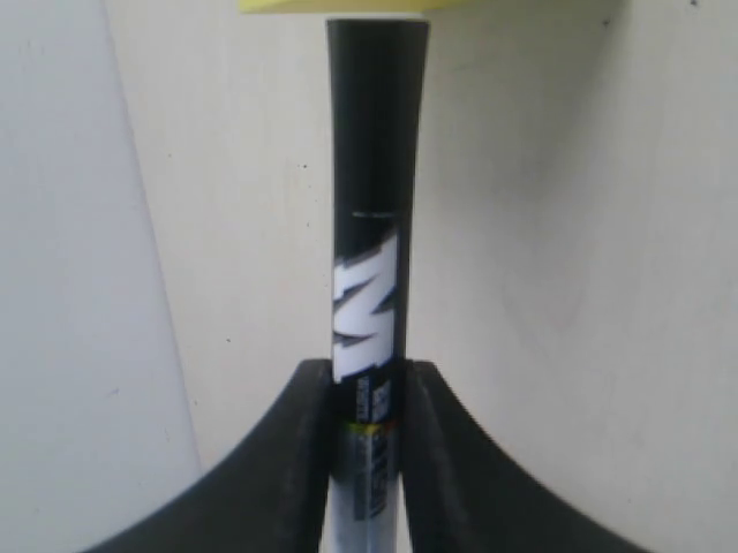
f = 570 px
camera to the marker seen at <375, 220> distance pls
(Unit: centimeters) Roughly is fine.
9 centimeters
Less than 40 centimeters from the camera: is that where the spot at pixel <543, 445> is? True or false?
true
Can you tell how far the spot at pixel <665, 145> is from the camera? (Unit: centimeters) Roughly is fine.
12 centimeters
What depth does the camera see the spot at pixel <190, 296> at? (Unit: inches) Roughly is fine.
13 inches
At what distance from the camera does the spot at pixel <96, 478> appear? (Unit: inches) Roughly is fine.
13 inches
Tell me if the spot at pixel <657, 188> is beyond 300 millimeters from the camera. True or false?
false
